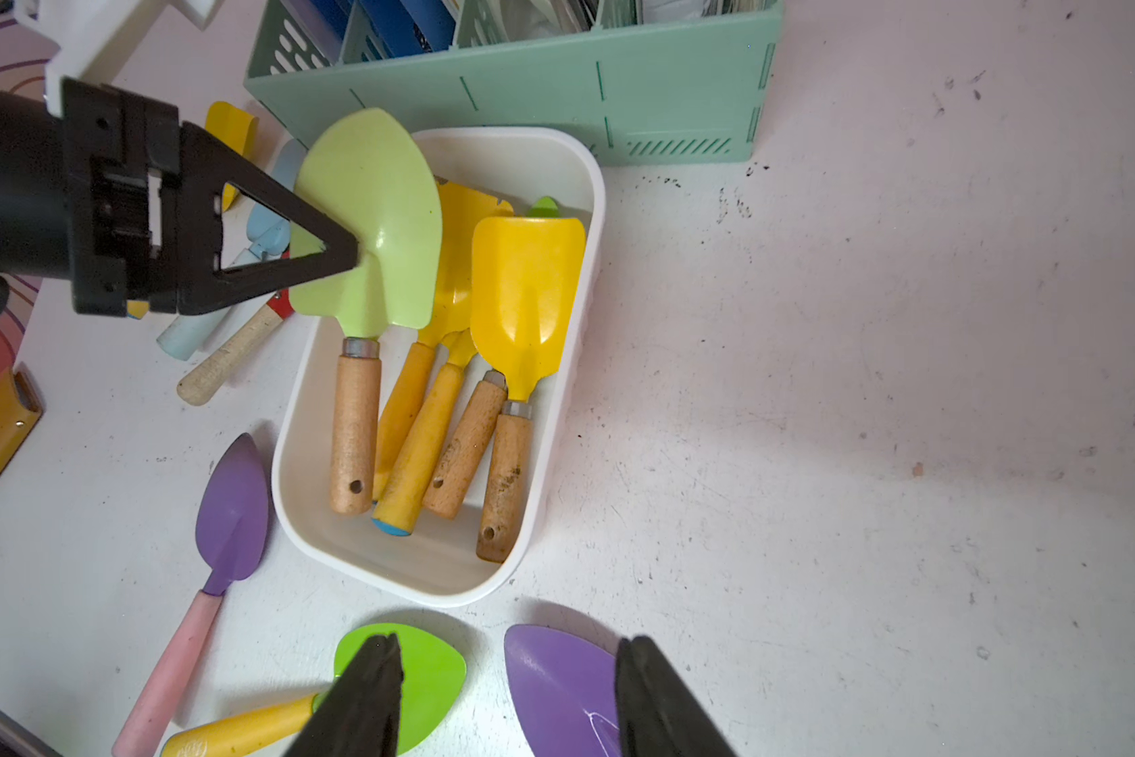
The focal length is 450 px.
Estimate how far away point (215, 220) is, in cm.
18.7
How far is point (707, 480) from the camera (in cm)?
25.6
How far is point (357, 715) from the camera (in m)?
0.076
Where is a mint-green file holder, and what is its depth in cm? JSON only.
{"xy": [653, 91], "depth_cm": 25.2}
